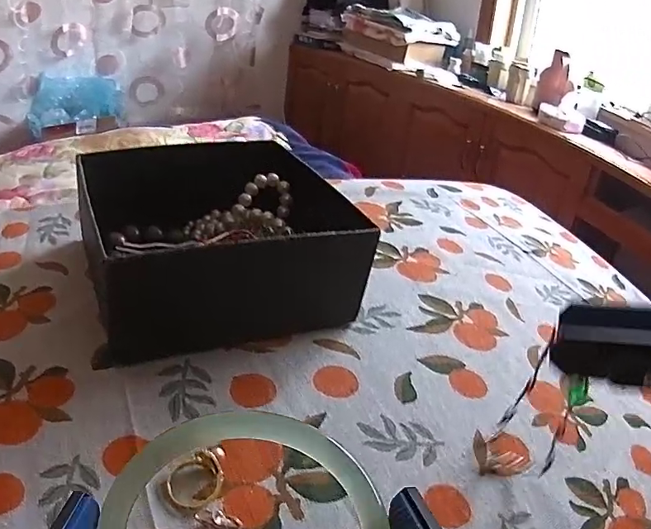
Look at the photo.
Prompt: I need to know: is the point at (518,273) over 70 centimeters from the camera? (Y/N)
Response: N

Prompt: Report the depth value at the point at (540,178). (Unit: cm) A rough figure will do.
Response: It's roughly 138 centimeters from the lens.

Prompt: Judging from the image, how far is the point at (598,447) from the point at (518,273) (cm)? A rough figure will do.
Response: About 16 centimeters, straight-line.

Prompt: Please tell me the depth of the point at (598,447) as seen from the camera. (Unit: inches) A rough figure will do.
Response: Depth: 9 inches.

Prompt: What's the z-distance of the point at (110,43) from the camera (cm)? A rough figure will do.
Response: Somewhere near 183 centimeters.

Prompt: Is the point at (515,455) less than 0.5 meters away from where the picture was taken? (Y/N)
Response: Y

